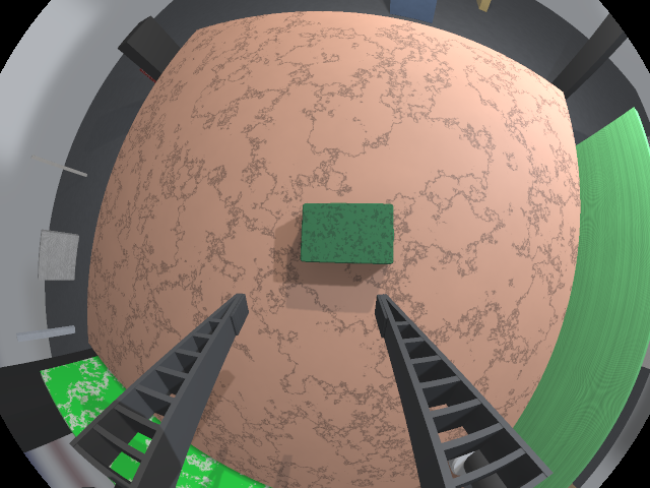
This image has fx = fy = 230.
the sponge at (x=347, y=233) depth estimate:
0.215 meters
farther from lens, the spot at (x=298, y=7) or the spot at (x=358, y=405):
the spot at (x=298, y=7)
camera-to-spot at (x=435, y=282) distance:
0.225 meters
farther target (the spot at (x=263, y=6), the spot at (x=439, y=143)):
the spot at (x=263, y=6)
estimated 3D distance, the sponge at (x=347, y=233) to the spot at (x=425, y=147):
0.144 meters
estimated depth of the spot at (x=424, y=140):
0.238 meters
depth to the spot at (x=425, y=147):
0.238 meters
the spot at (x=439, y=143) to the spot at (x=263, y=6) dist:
2.434 meters
